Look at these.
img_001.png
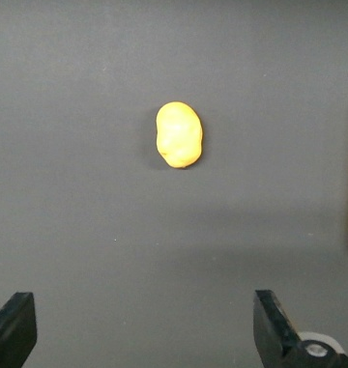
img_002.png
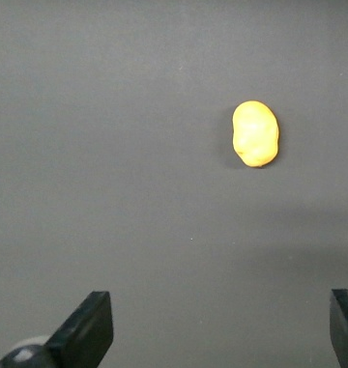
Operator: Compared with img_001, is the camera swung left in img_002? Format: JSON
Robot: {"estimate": "yes"}
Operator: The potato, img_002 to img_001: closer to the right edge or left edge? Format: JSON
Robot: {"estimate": "left edge"}
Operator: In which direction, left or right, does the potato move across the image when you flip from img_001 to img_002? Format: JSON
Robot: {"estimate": "right"}
